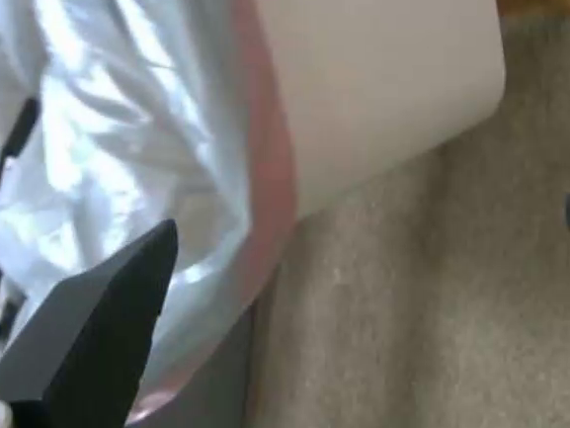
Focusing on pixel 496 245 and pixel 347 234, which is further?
pixel 347 234

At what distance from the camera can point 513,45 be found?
0.493m

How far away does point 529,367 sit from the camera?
43.3 cm

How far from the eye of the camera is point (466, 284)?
0.495 m

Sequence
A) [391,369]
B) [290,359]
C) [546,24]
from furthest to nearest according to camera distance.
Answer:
[290,359]
[391,369]
[546,24]

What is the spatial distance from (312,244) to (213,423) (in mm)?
234

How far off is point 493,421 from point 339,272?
247 millimetres

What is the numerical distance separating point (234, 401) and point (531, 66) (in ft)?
1.736

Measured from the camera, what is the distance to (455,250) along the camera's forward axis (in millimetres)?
511

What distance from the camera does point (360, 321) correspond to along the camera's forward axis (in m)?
0.602

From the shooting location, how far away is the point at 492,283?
0.472 m

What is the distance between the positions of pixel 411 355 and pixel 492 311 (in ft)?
0.341

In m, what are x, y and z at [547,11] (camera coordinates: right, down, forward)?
(0.274, -0.158, 0.468)

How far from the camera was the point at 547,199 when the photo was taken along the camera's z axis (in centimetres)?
44.2

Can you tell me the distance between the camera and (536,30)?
1.556 ft

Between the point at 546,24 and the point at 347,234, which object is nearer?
the point at 546,24

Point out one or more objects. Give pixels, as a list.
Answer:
- trash can (374, 42)

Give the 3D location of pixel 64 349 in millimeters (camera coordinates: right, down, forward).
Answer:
(-36, 16, 84)
